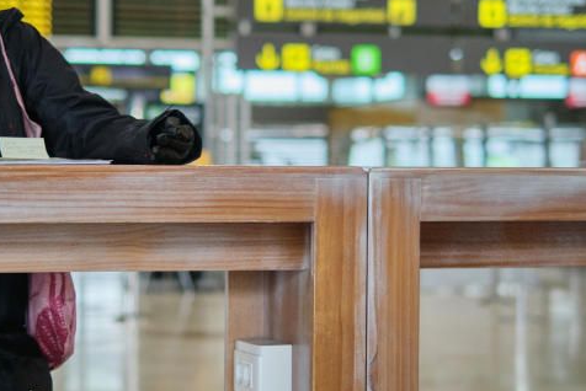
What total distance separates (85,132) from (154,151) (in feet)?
0.78

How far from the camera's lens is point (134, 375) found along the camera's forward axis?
274 inches

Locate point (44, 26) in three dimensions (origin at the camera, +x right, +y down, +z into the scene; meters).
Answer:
(-2.01, -1.37, 10.90)

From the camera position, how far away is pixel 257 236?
176 centimetres

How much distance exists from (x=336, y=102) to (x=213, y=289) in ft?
10.2

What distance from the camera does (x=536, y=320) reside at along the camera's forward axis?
10.2 m

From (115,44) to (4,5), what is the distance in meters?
0.98

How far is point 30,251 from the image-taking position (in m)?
1.67

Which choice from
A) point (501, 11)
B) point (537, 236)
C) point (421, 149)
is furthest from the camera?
point (421, 149)

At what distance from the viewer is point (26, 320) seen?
2092mm

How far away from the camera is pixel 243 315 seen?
1934 millimetres

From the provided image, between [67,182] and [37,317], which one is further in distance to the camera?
[37,317]

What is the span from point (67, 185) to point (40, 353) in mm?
550

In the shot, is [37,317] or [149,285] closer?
[37,317]

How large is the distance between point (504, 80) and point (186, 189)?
11.3 m

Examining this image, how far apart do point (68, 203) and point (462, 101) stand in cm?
1428

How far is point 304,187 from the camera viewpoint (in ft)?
5.48

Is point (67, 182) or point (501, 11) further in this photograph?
point (501, 11)

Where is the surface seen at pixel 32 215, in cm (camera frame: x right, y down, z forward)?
(-30, 2, 158)

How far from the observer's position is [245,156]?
35.2ft

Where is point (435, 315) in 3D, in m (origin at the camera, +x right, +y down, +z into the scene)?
(1.11, 0.94, 10.59)

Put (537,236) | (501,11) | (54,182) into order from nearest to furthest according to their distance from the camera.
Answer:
1. (54,182)
2. (537,236)
3. (501,11)

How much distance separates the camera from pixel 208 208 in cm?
163
